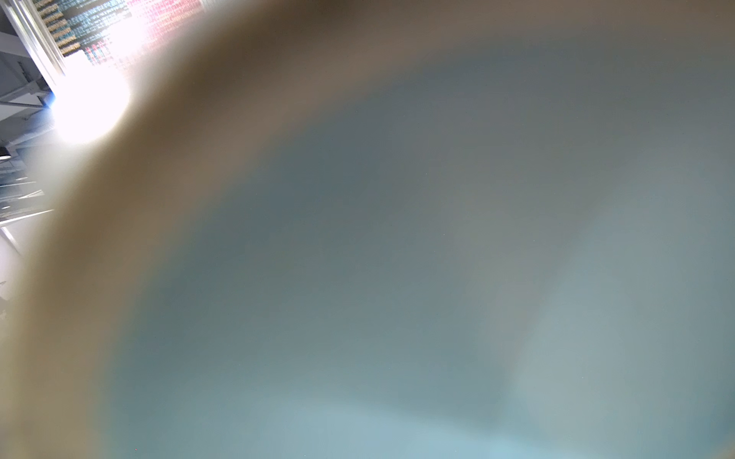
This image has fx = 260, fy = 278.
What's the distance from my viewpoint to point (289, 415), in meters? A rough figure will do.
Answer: 0.03
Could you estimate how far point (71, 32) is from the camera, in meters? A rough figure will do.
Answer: 0.54
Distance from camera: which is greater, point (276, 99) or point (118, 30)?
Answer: point (118, 30)
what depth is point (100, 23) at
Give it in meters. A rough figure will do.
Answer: 0.54
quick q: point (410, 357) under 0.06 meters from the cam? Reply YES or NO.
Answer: YES.
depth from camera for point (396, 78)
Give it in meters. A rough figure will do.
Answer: 0.04
